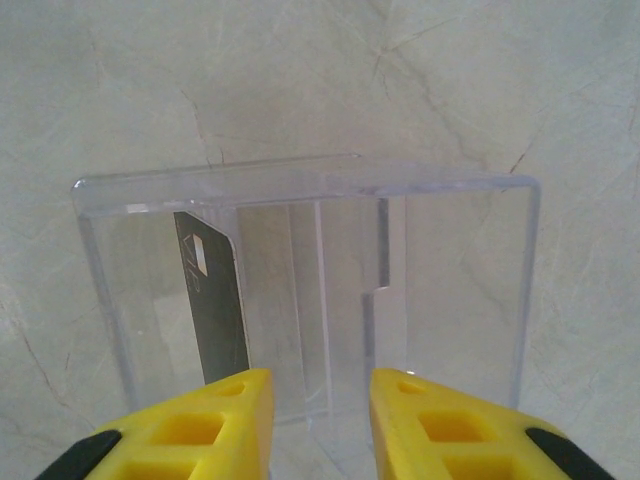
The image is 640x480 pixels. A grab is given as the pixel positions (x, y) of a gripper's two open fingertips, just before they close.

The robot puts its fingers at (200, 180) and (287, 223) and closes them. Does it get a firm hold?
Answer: No

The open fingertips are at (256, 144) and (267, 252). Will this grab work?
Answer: Yes

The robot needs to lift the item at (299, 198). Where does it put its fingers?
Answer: [[282, 160], [288, 233]]

